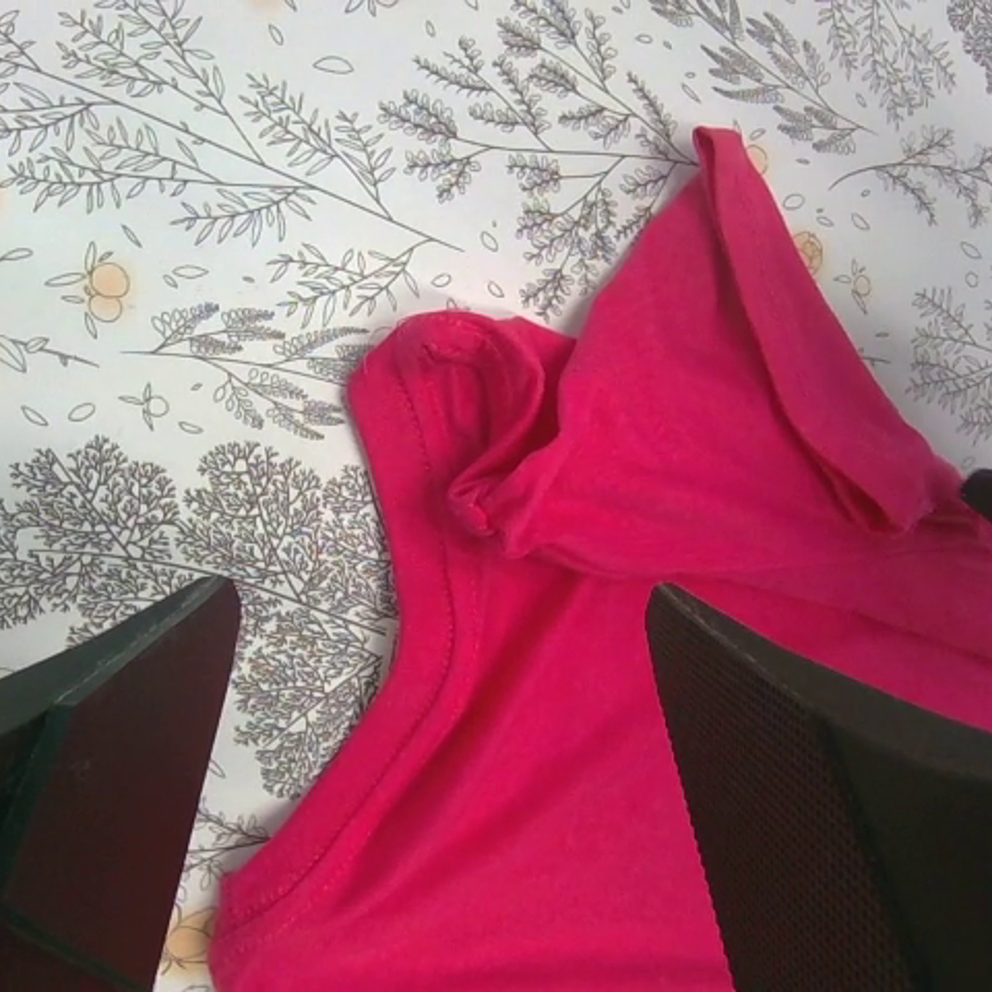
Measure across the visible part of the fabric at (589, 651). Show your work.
Real span ≈ 27.5 cm
Endpoints: (223, 891), (918, 436)
Span in the image = √((918 − 223)² + (891 − 436)²) = 831 px
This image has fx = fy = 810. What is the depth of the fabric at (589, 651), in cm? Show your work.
Depth = focal length × real span / span in the image = 810 × 27.5 / 831 = 26.8 cm
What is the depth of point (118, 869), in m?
0.100
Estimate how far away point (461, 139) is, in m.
0.252
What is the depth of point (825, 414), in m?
0.282
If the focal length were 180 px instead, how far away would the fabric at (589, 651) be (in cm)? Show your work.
Depth = focal length × real span / span in the image = 180 × 27.5 / 831 = 6.0 cm
